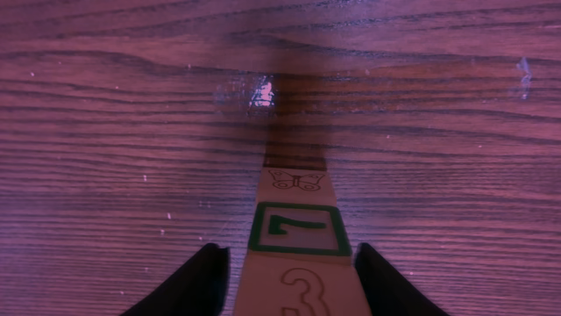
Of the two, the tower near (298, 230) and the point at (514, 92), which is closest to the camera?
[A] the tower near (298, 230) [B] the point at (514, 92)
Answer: [A]
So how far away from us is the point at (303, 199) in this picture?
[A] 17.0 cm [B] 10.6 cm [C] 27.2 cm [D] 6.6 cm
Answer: [B]
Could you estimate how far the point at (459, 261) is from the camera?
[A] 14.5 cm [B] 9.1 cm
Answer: [A]
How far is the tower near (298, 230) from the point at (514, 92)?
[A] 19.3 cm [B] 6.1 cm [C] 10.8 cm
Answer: [C]
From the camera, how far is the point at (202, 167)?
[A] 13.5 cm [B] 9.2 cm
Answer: [A]
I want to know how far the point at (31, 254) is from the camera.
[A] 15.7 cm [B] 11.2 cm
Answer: [A]
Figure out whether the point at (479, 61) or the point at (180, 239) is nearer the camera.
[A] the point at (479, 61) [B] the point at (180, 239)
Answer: [A]
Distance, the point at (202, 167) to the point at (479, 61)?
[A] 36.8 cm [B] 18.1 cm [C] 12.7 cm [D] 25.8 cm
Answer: [C]
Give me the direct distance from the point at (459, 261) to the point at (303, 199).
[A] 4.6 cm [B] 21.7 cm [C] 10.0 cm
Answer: [C]
